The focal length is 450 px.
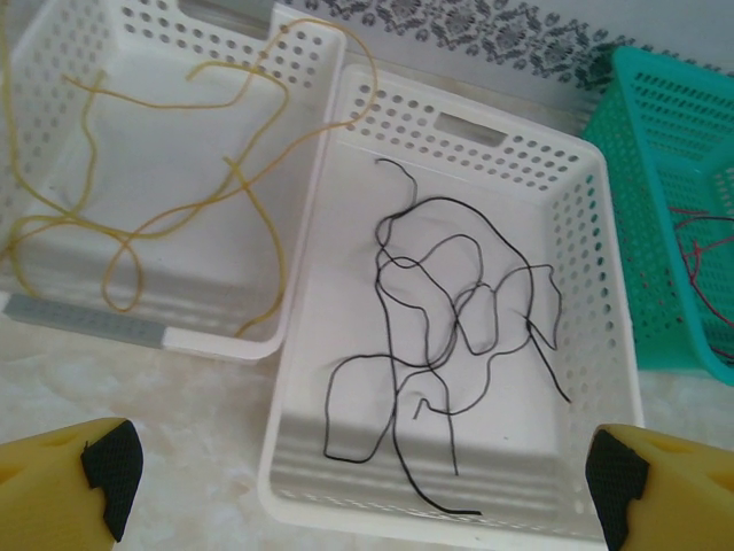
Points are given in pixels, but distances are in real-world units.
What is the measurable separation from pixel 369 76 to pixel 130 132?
208 millimetres

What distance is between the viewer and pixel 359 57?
0.50 m

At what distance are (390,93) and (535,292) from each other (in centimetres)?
22.6

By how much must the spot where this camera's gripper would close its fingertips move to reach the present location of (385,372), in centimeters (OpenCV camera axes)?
(2.0, 4.0, 26.4)

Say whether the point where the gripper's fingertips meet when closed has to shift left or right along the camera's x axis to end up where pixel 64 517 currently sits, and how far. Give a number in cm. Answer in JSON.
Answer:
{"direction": "left", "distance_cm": 4.9}

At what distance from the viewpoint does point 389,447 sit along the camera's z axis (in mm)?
336

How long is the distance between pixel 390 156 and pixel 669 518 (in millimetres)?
406

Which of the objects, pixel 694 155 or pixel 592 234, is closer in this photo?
pixel 592 234

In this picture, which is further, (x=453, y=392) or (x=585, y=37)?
(x=585, y=37)

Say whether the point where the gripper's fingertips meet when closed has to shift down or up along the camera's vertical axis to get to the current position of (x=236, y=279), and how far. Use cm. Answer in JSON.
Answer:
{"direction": "up", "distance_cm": 3.4}

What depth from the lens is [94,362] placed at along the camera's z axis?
1.003ft

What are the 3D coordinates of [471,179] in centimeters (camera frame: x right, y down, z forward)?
(11.5, -10.2, 46.0)

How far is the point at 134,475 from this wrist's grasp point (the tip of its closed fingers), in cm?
4.9

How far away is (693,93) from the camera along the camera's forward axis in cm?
48.1

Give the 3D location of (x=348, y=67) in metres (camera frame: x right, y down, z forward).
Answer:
(-0.009, -0.174, 0.369)

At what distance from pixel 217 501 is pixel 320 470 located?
71 mm

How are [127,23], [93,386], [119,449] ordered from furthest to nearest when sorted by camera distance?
[127,23]
[93,386]
[119,449]

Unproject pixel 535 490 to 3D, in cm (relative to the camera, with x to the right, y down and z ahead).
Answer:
(13.9, 16.7, 35.4)

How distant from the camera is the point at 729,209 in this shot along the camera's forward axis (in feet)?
1.78

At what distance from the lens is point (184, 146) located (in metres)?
0.39

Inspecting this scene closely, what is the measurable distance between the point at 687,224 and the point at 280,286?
493 mm

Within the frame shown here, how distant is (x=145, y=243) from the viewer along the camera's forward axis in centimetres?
34.6

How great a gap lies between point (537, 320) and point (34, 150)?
43.3 cm

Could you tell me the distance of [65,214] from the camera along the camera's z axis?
337 millimetres

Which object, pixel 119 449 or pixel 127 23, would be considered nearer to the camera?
pixel 119 449

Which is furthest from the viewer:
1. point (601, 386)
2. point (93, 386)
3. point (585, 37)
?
point (585, 37)

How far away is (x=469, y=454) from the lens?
0.35 metres
